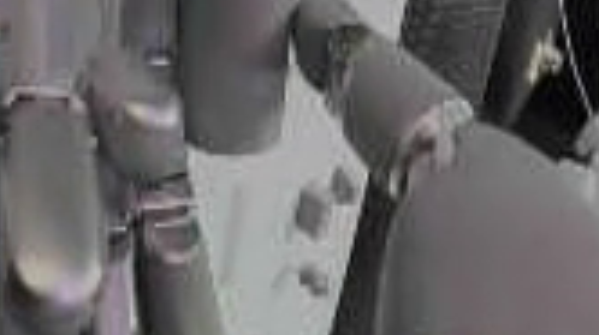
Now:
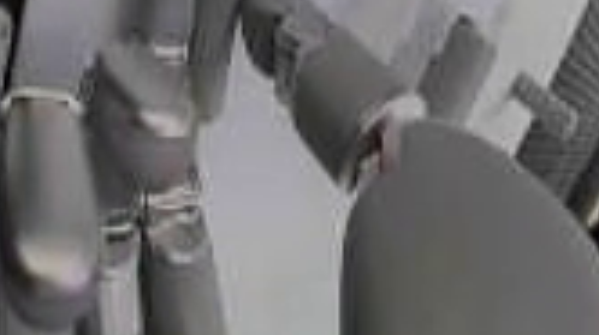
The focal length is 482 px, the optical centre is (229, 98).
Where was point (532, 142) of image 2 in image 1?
[419, 19]
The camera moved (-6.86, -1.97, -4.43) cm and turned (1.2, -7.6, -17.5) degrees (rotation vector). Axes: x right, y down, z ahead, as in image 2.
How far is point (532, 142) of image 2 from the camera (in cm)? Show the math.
Same point in image 1: (419, 19)
Lens distortion: too large to triangulate
Estimated depth ≈ 38.0 cm
